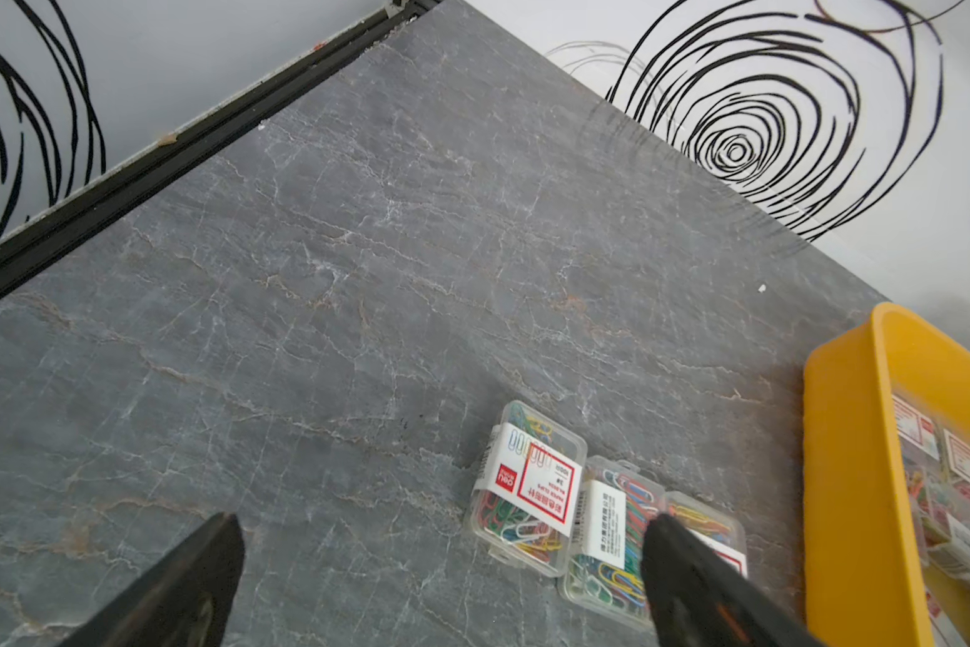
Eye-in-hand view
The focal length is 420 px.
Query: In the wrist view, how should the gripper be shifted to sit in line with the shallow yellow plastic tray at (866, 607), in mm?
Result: 224 millimeters to the right, then 152 millimeters down.
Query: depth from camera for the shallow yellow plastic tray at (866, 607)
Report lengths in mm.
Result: About 221 millimeters.
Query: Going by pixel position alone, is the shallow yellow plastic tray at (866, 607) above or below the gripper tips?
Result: Below.
